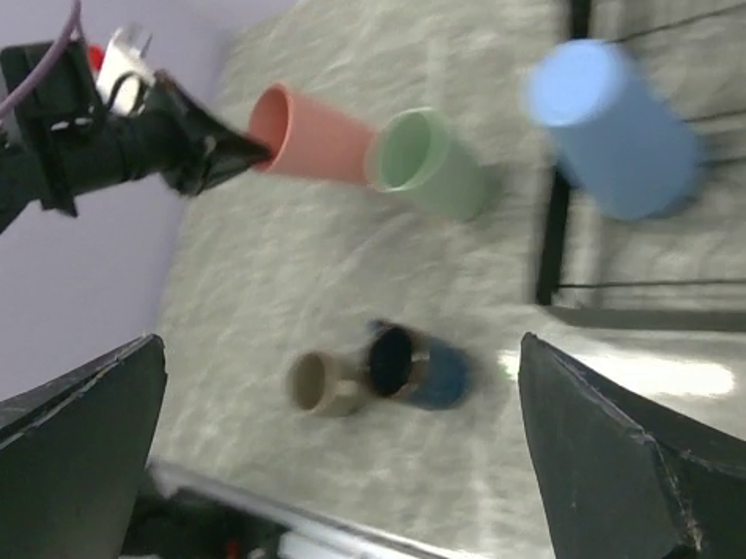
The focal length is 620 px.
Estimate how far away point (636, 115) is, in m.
0.38
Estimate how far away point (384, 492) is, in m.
0.57
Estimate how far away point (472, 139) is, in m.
0.62
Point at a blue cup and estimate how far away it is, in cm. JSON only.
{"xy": [628, 151], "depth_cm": 39.6}
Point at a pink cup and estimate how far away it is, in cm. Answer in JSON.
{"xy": [313, 140], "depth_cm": 57.3}
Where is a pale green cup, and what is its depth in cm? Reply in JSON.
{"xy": [433, 180], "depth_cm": 51.9}
